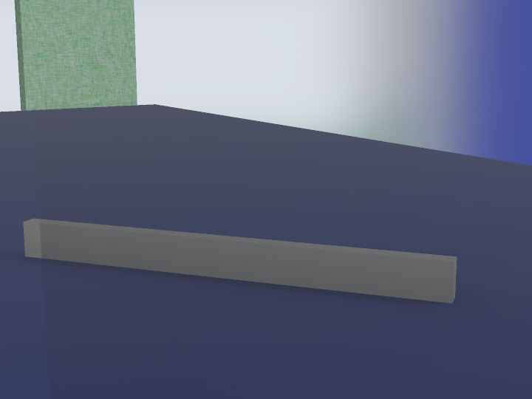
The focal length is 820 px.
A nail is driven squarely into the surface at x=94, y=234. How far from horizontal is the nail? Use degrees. 0
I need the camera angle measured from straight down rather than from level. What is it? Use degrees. 79
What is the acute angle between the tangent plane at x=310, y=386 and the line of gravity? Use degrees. 90
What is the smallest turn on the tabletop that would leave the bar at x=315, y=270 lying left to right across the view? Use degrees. 21
